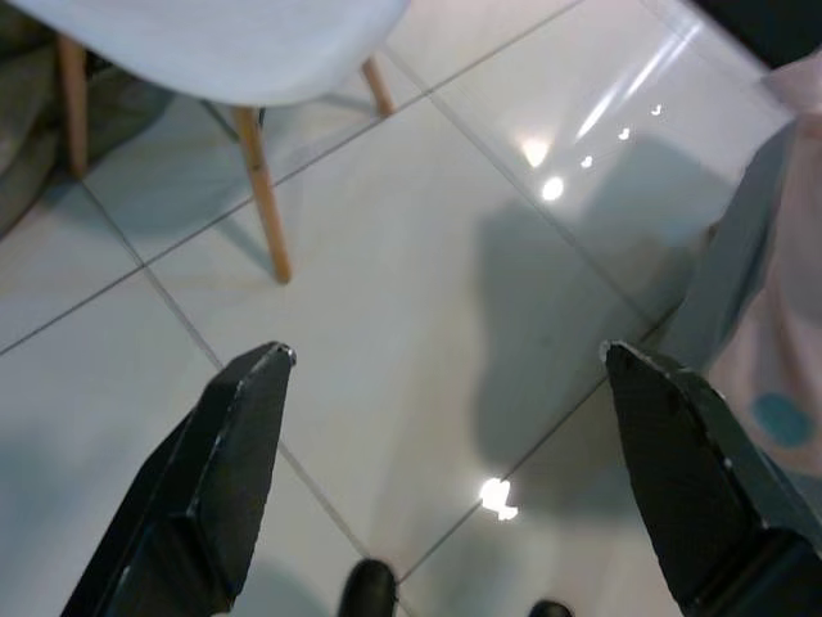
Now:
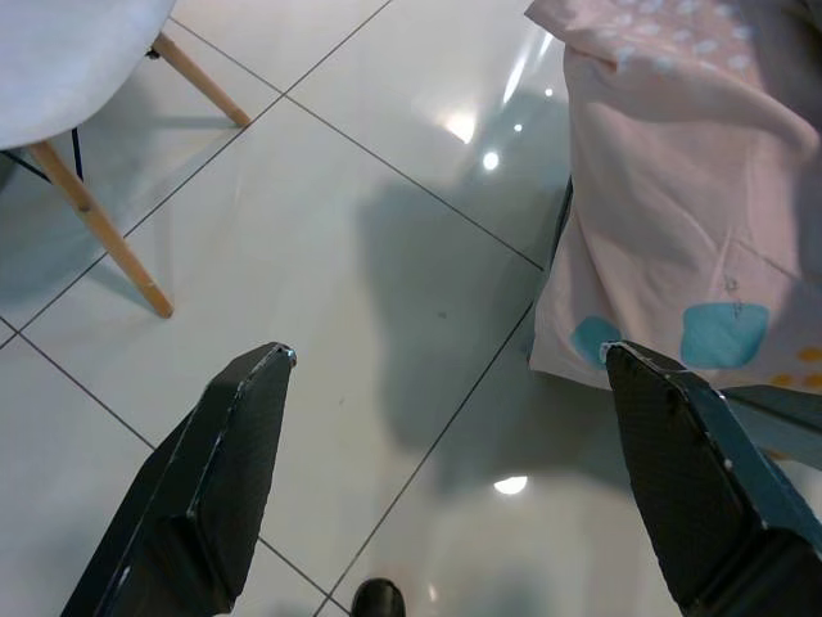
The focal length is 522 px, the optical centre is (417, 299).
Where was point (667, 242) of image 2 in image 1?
out of view
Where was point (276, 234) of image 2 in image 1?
[400, 226]
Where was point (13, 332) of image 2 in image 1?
[140, 264]
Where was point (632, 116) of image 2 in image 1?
out of view
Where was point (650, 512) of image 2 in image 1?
on the gripper
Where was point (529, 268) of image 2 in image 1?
[632, 314]
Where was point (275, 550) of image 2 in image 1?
[350, 530]
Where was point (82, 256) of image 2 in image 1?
[214, 207]
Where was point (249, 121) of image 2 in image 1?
[393, 111]
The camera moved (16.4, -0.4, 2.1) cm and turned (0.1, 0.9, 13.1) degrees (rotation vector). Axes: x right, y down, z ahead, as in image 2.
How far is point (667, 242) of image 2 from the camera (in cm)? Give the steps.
Match in image 1: out of view, so can't triangulate
Depth by eye ~ 37.4 cm
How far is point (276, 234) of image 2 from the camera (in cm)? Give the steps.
Match in image 1: (400, 226)
Lens distortion: small
With the camera's turn undone = (400, 226) rotated by (-0.1, -0.9, -13.1) degrees = (376, 234)
Parallax in x = 376 - 276 = 100 px
Pixels from centre = 376 - 417 = -41 px
Depth = (focal length * move right - pixels from centre * move ahead) / parallax = (522 * 16.4 - (-41) * 2.1) / 100 = (8560.8 - (-86.1)) / 100 = 8646.9 / 100 = 86.5 cm
